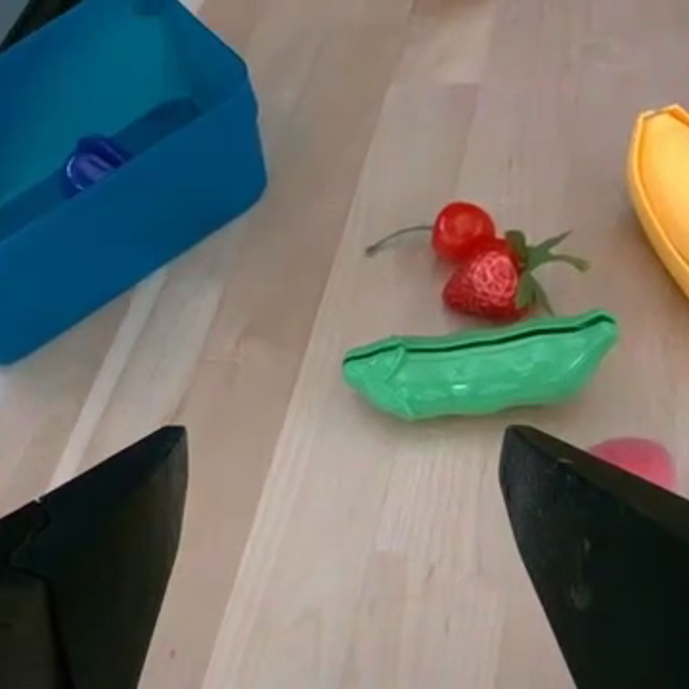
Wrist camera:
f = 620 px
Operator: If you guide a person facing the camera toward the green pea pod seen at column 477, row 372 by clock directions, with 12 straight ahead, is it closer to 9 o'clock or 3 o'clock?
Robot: 9 o'clock
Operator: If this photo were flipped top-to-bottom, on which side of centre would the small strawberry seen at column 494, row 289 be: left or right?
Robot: right
